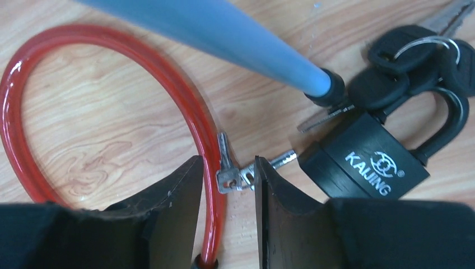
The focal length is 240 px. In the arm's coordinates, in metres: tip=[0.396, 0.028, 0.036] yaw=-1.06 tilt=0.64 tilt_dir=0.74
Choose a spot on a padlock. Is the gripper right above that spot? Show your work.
Padlock: at (358, 163)
Spot straight below the gripper: (231, 152)
Error right in the picture: about 0.075 m
Error up in the picture: about 0.006 m (as if seen from straight overhead; perspective puts the point's pixel below the landing spot)
Picture right, in the arm's axes = (cos(yaw), sin(yaw)) = (cos(-1.06), sin(-1.06)) = (0.489, -0.872)
Picture up, in the arm's axes = (-sin(yaw), cos(yaw)) = (0.872, 0.489)
Move = error right * picture right + error up * picture up = 0.075 * (0.489, -0.872) + 0.006 * (0.872, 0.489) = (0.042, -0.062) m
Goal = tip + move = (0.396, 0.028) + (0.042, -0.062) = (0.438, -0.034) m
Distance to move = sqrt(0.042^2 + (-0.062)^2) = 0.075 m
Lined up (within 0.02 m)? 0.075 >= 0.02, so no
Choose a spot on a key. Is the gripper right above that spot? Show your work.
Key: at (441, 25)
Spot straight below the gripper: (231, 152)
Error right in the picture: about 0.116 m
Error up in the picture: about 0.077 m
Picture right, in the arm's axes = (cos(yaw), sin(yaw)) = (cos(-1.06), sin(-1.06)) = (0.489, -0.872)
Picture up, in the arm's axes = (-sin(yaw), cos(yaw)) = (0.872, 0.489)
Move = error right * picture right + error up * picture up = 0.116 * (0.489, -0.872) + 0.077 * (0.872, 0.489) = (0.124, -0.063) m
Goal = tip + move = (0.396, 0.028) + (0.124, -0.063) = (0.520, -0.035) m
Distance to move = sqrt(0.124^2 + (-0.063)^2) = 0.139 m
Lined up (within 0.02 m)? 0.139 >= 0.02, so no
